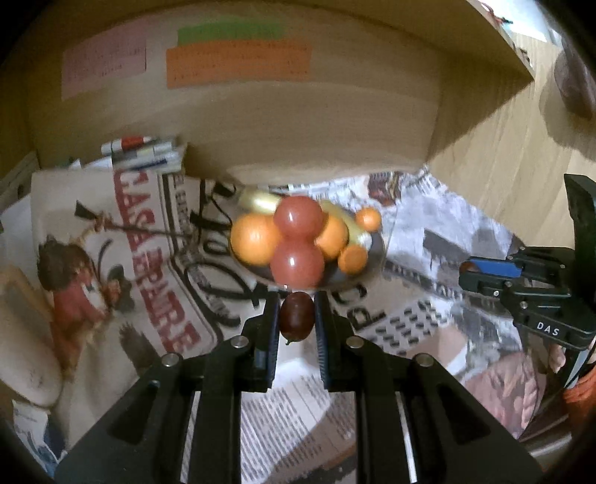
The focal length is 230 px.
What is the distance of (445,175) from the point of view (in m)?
0.417

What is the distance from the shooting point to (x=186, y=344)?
179 millimetres

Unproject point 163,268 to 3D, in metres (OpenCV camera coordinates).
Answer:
(-0.162, 0.034, 0.240)

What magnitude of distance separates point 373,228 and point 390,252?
0.043m

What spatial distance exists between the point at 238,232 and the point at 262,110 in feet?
0.638

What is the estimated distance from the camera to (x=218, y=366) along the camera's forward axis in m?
0.064

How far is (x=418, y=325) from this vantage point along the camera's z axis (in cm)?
20.6

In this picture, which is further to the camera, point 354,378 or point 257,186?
point 257,186

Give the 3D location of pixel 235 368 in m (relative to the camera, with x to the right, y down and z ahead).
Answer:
(-0.021, 0.044, 0.067)

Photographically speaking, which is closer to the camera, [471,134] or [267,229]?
[267,229]

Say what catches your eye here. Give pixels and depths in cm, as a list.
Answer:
- wooden wall (298, 123): 32.6 cm
- small dark red fruit (295, 316): 11.2 cm
- dark plate (374, 260): 24.9 cm
- printed cloth (111, 260): 19.3 cm

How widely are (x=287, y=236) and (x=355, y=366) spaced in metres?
0.149

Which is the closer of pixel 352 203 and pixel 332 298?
pixel 332 298

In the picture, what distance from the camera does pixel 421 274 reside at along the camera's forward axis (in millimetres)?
268

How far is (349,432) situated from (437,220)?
38.3 cm

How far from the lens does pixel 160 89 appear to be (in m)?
0.215

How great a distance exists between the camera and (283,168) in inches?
14.43

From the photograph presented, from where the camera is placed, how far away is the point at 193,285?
226 mm
